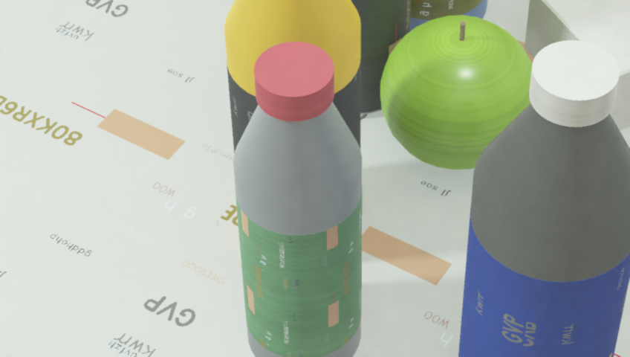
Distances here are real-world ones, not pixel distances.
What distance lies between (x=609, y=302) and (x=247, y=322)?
0.169m

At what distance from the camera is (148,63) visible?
83.0 cm

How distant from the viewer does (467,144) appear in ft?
2.409

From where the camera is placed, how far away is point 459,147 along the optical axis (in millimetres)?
735

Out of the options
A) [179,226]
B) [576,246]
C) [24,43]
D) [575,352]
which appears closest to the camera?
[576,246]

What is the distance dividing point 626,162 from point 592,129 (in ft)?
0.088

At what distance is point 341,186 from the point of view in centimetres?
61.1

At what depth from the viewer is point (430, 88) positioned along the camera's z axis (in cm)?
72.8

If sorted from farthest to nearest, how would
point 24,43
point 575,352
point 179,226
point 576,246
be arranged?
point 24,43, point 179,226, point 575,352, point 576,246

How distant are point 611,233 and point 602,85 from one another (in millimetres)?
60

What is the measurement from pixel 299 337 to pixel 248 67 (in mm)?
117

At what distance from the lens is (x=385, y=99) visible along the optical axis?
750mm

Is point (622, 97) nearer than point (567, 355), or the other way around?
point (567, 355)

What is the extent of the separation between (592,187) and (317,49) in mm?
116

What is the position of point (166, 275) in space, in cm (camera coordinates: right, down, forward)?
(-6.9, 4.5, 73.3)

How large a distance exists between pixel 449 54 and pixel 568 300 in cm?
17.8

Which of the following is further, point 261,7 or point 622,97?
point 622,97

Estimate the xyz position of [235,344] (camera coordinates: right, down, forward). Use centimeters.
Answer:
(-3.6, 7.5, 70.5)

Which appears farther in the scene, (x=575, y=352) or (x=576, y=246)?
(x=575, y=352)

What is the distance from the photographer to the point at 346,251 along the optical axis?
640 millimetres

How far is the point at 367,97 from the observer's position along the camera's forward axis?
787 millimetres

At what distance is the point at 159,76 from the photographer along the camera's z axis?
823mm

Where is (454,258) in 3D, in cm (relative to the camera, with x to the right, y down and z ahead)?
(6.5, 3.7, 73.6)
